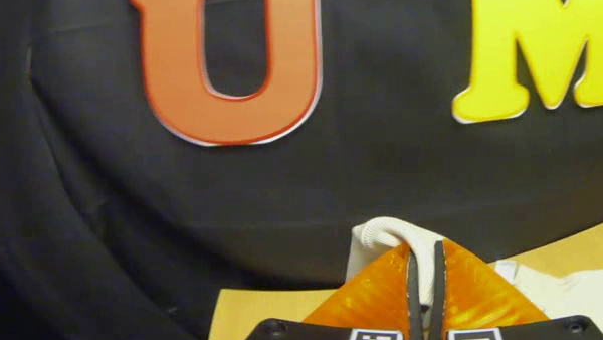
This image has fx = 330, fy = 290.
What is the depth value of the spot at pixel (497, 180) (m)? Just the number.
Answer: 0.408
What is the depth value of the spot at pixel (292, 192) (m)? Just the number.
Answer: 0.459
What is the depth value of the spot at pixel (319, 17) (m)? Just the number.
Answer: 0.351
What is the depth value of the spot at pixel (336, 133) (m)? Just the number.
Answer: 0.410
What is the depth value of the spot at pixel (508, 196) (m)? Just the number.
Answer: 0.421
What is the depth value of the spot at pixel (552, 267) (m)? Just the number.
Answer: 0.436
